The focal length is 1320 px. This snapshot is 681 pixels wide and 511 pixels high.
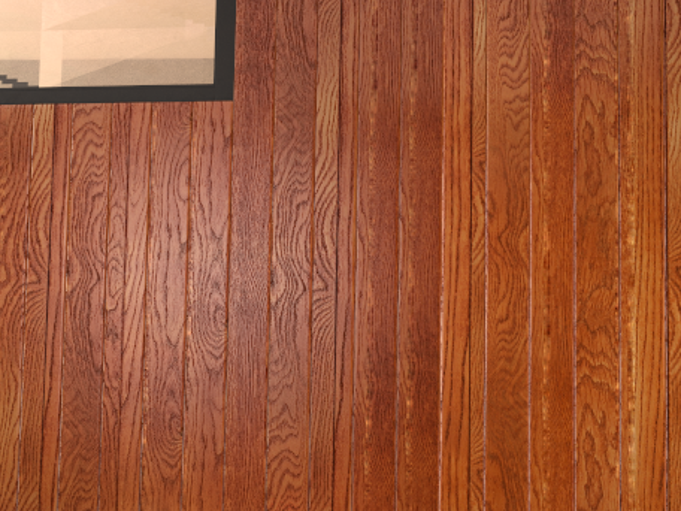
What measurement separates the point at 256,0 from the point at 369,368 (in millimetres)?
1110

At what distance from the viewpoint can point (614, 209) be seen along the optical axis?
367 cm

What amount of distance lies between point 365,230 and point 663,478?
3.41 ft

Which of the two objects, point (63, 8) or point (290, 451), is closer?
point (290, 451)

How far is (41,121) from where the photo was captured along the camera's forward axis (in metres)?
3.85

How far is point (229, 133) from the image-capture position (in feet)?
12.5

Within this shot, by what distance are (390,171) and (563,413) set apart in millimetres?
817

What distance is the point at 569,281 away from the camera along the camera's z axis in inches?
144

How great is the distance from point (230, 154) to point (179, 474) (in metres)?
0.92

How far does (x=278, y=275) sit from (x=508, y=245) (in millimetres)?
639

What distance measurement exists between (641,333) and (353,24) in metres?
1.18

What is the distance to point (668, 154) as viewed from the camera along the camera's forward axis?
3687 millimetres

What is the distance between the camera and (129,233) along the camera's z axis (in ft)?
12.4

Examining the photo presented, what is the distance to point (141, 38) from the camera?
12.8 ft

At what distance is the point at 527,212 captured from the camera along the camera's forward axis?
3.69m

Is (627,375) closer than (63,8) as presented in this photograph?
Yes

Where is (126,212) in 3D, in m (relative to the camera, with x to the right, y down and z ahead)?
(-0.62, -0.12, 3.78)

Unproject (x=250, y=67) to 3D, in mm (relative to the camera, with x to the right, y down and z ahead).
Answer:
(-261, -536, 3821)

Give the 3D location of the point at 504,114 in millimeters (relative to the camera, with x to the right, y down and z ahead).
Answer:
(450, -389, 3740)

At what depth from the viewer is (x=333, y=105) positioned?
3783 mm
